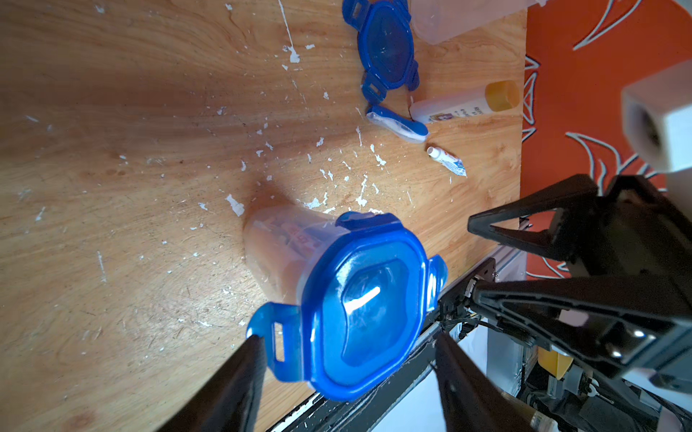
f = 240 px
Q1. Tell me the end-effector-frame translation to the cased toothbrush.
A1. right: 5.7 centimeters, up: 3.9 centimeters and forward: 24.8 centimeters

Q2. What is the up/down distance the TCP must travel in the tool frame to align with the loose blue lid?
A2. up: 11.7 centimeters

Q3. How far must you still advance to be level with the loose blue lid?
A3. roughly 26.9 centimeters

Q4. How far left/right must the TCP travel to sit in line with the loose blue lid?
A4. right: 4.4 centimeters

